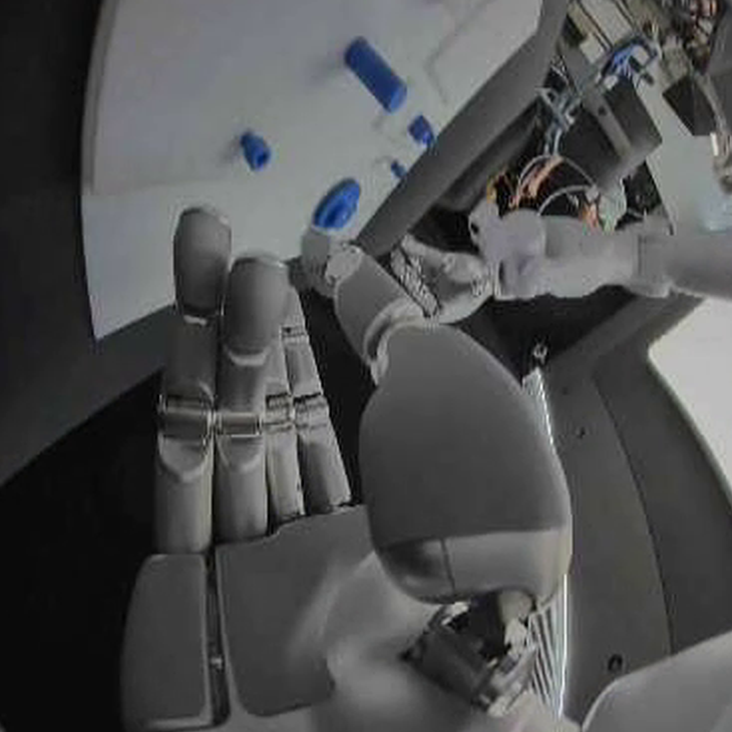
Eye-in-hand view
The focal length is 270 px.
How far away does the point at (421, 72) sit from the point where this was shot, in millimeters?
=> 176 mm
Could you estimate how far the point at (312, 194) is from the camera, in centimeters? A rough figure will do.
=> 23 cm
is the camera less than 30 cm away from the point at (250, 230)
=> yes
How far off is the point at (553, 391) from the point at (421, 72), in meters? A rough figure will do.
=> 3.11 m
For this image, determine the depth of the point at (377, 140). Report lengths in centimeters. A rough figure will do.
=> 23 cm
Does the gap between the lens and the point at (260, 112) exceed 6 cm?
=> yes
